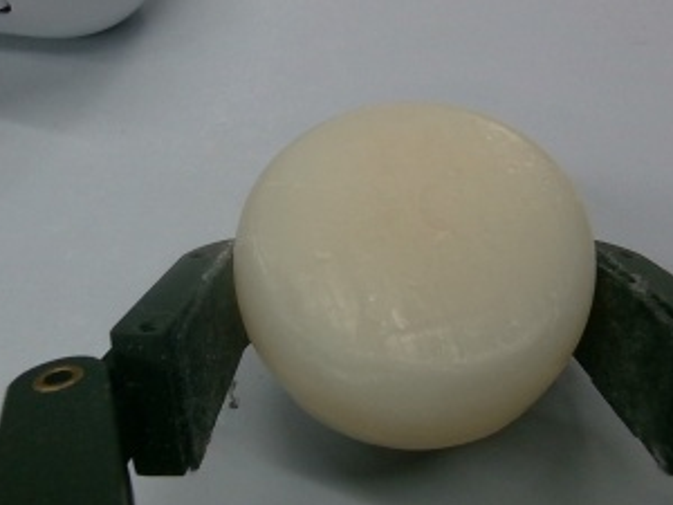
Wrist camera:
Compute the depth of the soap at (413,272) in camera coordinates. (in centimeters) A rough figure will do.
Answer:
about 7 centimeters
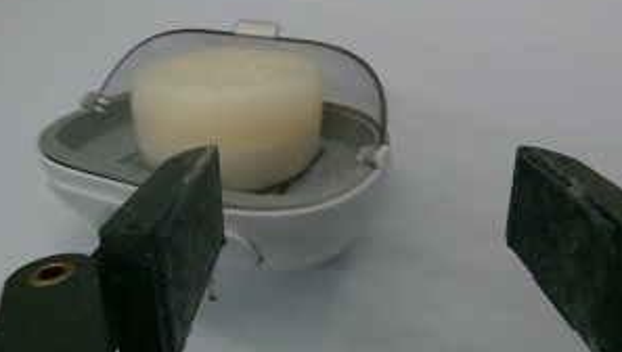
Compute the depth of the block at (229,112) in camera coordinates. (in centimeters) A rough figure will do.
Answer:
about 14 centimeters
